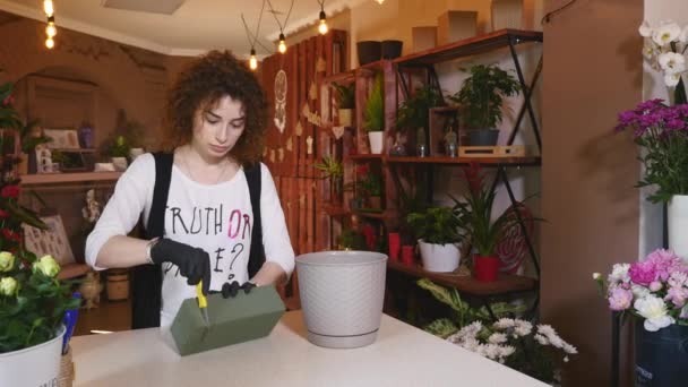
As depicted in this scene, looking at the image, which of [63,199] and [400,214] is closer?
[400,214]

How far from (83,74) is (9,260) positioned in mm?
5893

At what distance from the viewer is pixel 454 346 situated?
1.29 m

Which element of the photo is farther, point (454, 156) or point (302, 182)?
point (302, 182)

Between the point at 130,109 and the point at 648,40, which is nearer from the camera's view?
the point at 648,40

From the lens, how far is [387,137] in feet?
11.8

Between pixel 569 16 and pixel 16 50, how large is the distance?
4.62 m

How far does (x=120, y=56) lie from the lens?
6.45 meters

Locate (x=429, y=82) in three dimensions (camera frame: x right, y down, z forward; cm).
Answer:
(53, -70, 364)

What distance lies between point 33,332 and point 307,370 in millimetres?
540

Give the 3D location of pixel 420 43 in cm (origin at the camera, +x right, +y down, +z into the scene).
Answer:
(46, -89, 348)

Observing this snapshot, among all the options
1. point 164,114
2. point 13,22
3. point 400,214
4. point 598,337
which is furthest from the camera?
point 13,22

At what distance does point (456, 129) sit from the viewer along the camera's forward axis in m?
3.16

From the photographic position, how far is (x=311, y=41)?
5.23 metres

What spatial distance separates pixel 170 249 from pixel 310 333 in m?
0.35

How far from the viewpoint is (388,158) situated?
3502mm

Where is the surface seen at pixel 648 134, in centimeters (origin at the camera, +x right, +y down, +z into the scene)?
(94, -18, 180)

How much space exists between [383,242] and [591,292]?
1635mm

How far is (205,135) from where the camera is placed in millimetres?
1632

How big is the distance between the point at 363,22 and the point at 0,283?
417 centimetres

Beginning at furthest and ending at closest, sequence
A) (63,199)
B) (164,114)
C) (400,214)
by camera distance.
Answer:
1. (63,199)
2. (400,214)
3. (164,114)

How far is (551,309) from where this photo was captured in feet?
7.91

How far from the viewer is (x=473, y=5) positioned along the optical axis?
326 cm
